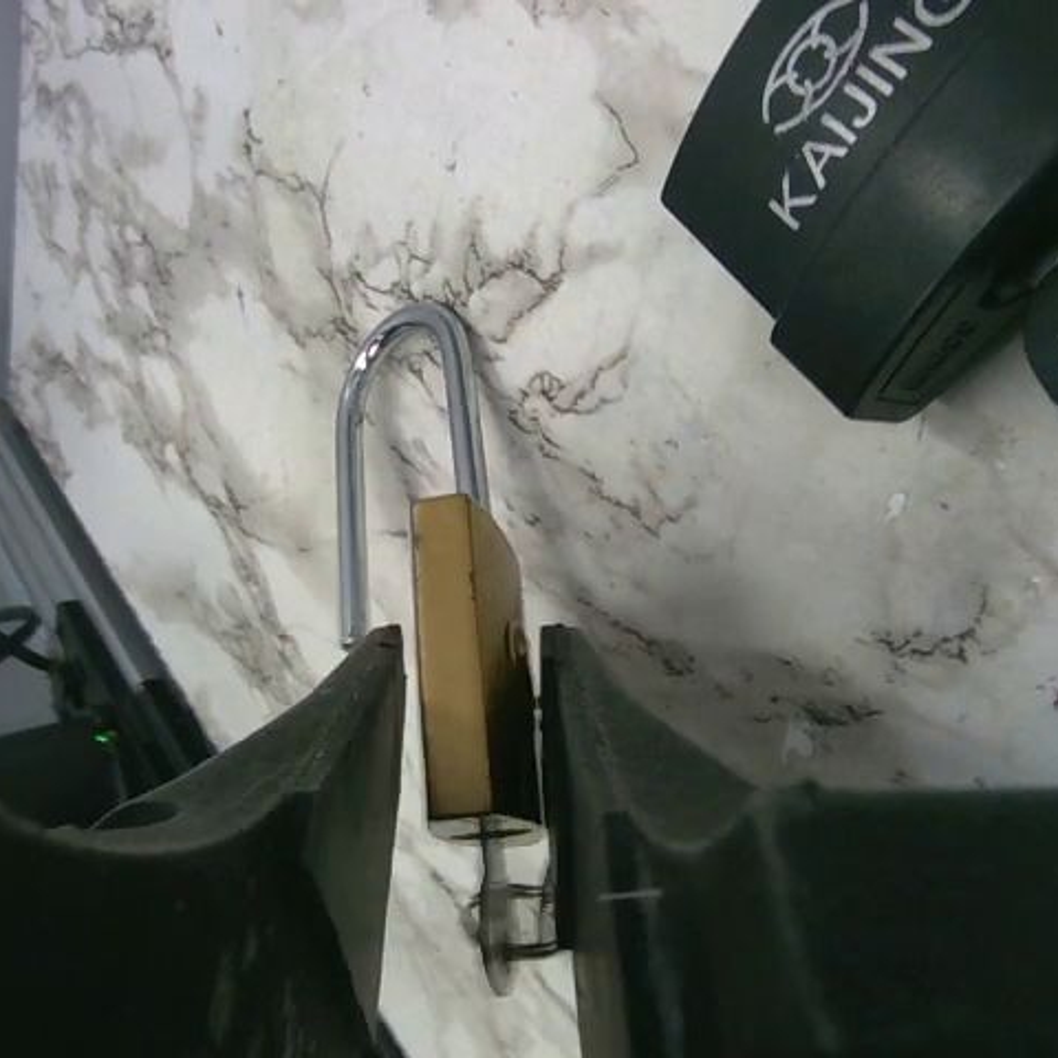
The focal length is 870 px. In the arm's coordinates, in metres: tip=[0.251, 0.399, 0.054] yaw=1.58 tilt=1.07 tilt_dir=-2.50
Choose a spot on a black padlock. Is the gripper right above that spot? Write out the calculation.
Black padlock: at (891, 164)
Where the gripper would land: (624, 619)
Gap right in the image ≈ 0.068 m
Gap up in the image ≈ 0.064 m
Image right, in the arm's axes = (cos(yaw), sin(yaw)) = (cos(1.58), sin(1.58)) = (-0.009, 1.000)
Image up, in the arm's axes = (-sin(yaw), cos(yaw)) = (-1.000, -0.009)
Move = gap right * image right + gap up * image up = 0.068 * (-0.009, 1.000) + 0.064 * (-1.000, -0.009) = (-0.065, 0.067) m
New position = tip + move = (0.251, 0.399) + (-0.065, 0.067) = (0.186, 0.466) m
Length of the move = sqrt((-0.065)^2 + 0.067^2) = 0.093 m
Lined up (within 0.02 m)? 0.093 >= 0.02, so no
